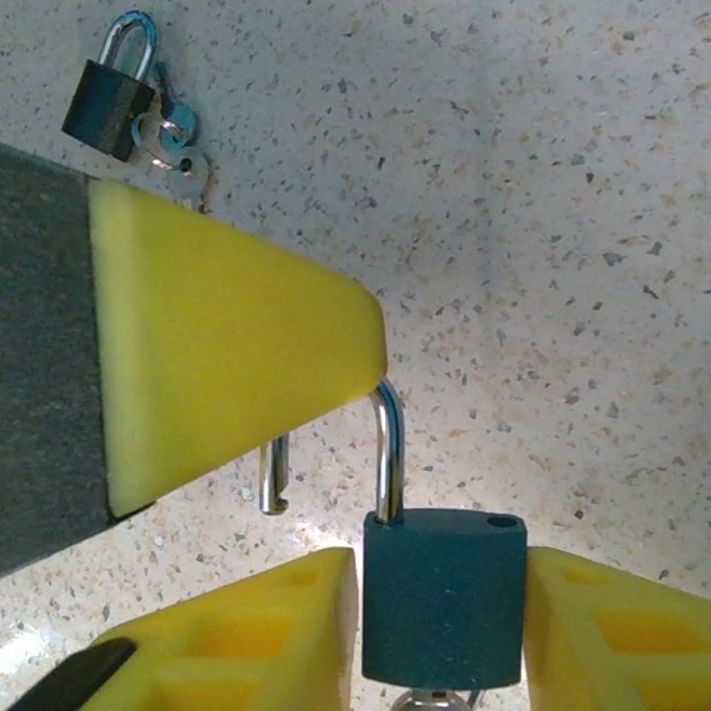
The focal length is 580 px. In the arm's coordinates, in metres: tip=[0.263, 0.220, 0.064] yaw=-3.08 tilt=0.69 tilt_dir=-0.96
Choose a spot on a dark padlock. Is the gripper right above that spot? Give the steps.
Dark padlock: pixel (108, 99)
Where the gripper would land: (437, 576)
Gap right in the picture: about -0.139 m
Gap up in the picture: about 0.140 m
Picture right, in the arm's axes = (cos(yaw), sin(yaw)) = (cos(-3.08), sin(-3.08)) = (-0.998, -0.062)
Picture up, in the arm's axes = (-sin(yaw), cos(yaw)) = (0.062, -0.998)
Move = gap right * picture right + gap up * picture up = -0.139 * (-0.998, -0.062) + 0.140 * (0.062, -0.998) = (0.147, -0.131) m
Goal = tip + move = (0.263, 0.220) + (0.147, -0.131) = (0.410, 0.089) m
Length of the move = sqrt(0.147^2 + (-0.131)^2) = 0.197 m
Lined up (within 0.02 m)? 0.197 >= 0.02, so no
